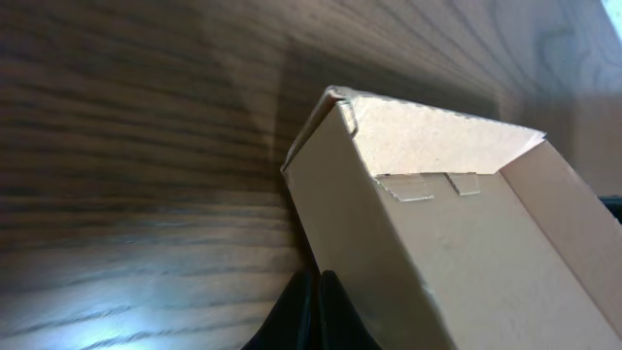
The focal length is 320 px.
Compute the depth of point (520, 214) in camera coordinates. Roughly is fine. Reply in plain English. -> Roughly 21cm.
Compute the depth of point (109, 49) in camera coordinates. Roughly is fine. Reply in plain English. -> Roughly 9cm.
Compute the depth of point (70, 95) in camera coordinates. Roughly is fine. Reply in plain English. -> Roughly 9cm.
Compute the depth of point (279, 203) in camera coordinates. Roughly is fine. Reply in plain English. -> Roughly 13cm.
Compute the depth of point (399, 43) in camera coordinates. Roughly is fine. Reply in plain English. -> Roughly 17cm.
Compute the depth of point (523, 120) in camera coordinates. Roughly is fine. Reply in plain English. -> Roughly 30cm.
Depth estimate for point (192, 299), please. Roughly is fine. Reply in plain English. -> Its depth is about 12cm.
